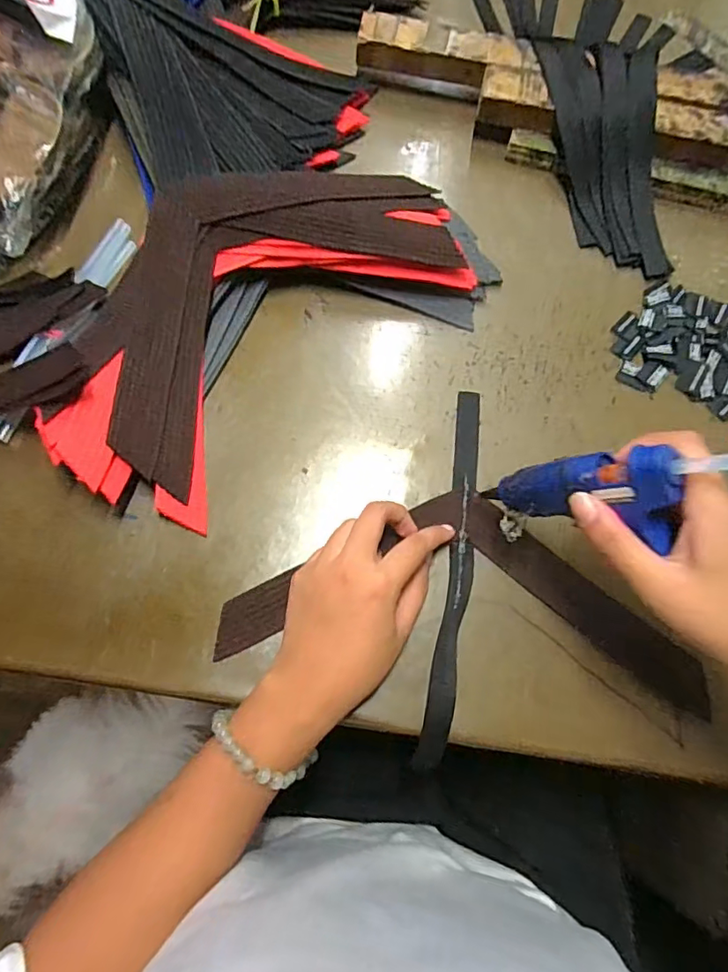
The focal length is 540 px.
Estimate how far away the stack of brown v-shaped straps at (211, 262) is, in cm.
38.4
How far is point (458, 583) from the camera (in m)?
0.356
